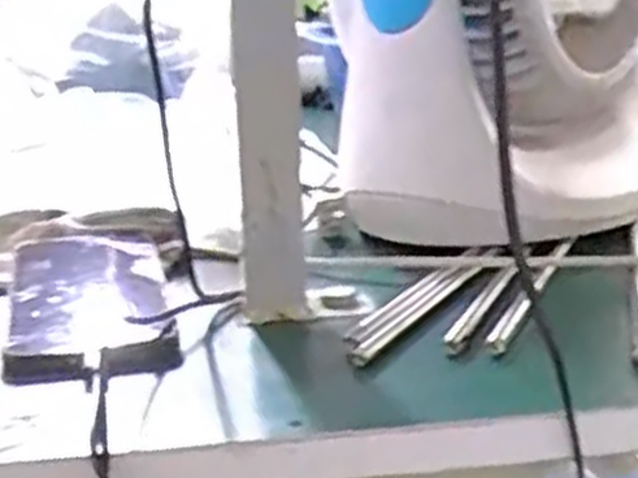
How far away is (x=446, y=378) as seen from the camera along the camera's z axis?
17.27 inches

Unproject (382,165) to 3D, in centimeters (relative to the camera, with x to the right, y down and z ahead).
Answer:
(3.6, -4.1, 57.3)

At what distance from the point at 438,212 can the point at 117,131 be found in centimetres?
50.2

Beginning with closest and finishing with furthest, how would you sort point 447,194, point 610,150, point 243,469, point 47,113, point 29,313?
point 243,469 → point 29,313 → point 447,194 → point 610,150 → point 47,113

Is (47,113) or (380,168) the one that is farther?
(47,113)

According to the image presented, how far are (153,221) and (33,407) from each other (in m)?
0.189

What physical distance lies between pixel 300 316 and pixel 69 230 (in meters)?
0.179

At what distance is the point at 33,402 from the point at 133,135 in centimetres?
61.7

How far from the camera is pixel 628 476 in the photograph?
93.6cm

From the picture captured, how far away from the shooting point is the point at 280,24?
0.449 meters

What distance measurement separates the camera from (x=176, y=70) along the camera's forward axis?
117.2cm

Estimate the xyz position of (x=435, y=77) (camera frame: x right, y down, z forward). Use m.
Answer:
(0.063, -0.087, 0.546)

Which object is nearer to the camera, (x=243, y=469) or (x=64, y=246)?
(x=243, y=469)

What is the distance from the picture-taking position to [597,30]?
599mm

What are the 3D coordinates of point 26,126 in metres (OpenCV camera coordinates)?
(-0.283, -0.109, 0.978)

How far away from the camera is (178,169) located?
102.8cm

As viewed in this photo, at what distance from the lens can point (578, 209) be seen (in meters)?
0.550

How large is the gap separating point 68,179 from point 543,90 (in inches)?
25.23

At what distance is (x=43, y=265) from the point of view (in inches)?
20.81

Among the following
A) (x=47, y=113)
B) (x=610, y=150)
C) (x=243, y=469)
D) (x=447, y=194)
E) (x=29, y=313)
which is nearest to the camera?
(x=243, y=469)

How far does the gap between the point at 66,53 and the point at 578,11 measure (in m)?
0.766

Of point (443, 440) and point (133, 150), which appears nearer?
point (443, 440)

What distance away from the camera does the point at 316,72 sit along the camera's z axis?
1.149 m
